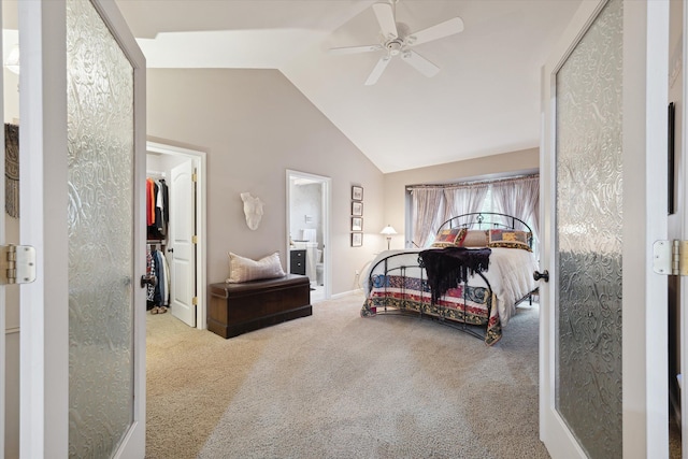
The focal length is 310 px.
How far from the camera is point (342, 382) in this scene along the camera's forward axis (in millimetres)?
2203

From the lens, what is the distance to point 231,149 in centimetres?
367

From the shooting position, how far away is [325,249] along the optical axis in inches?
193

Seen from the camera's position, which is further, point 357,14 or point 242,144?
point 242,144

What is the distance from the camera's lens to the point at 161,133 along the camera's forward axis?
122 inches

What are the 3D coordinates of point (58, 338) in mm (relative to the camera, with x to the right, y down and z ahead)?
(-719, 274, 775)

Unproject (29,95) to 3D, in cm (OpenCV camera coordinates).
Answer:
(-72, -31, 70)

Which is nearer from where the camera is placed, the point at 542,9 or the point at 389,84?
the point at 542,9

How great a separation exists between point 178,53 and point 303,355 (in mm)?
2867

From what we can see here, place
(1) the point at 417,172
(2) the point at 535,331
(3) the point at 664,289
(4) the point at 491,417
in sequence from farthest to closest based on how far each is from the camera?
(1) the point at 417,172, (2) the point at 535,331, (4) the point at 491,417, (3) the point at 664,289

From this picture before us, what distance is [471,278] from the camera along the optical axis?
122 inches

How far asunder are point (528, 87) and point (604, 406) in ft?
11.3

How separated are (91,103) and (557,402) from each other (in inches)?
87.9

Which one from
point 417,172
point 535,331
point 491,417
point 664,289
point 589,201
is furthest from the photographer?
point 417,172

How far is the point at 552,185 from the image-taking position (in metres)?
1.45

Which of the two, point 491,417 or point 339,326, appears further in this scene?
point 339,326

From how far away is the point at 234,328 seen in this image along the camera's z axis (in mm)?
3174

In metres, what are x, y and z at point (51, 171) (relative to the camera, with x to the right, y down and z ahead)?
(-0.71, -0.14, 0.75)

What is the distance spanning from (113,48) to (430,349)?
292 cm

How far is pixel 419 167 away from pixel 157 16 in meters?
4.51

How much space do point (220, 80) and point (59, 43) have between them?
3.09m

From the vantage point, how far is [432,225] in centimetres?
577

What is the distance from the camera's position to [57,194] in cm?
78
